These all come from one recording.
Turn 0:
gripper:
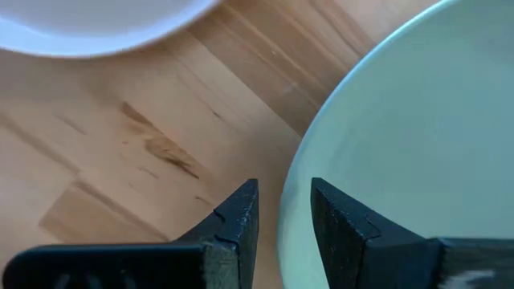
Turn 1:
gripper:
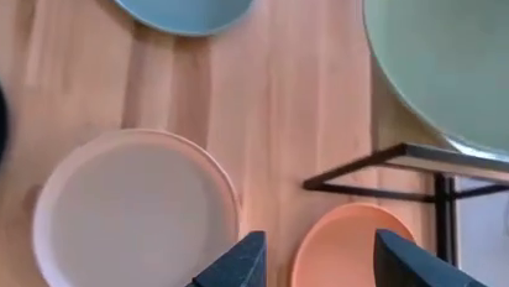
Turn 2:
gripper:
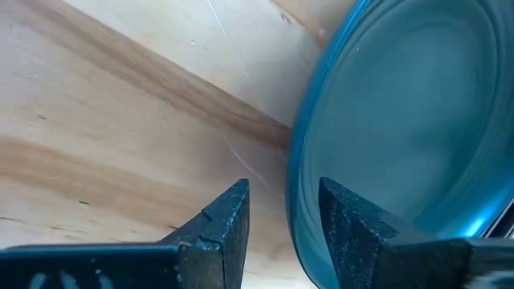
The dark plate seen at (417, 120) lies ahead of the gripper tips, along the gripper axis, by 5.1 cm.
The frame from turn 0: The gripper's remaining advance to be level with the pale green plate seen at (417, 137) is 2.3 cm.
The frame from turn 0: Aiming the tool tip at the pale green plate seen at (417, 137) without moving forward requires 6.5 cm right and 1.5 cm up.
